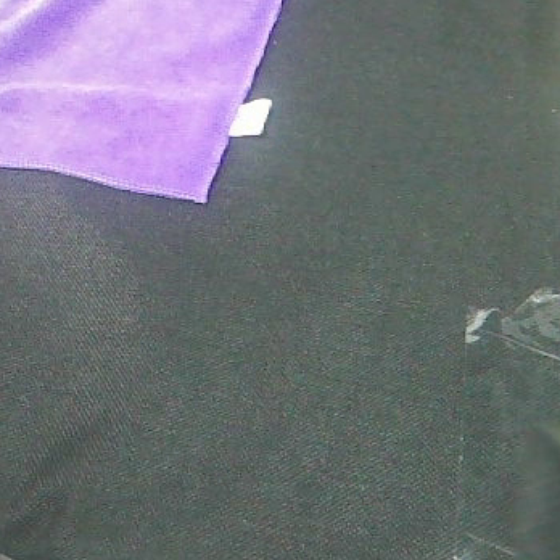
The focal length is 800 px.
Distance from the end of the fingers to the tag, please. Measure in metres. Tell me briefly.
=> Distance from the fingertips to the tag: 0.345 meters.
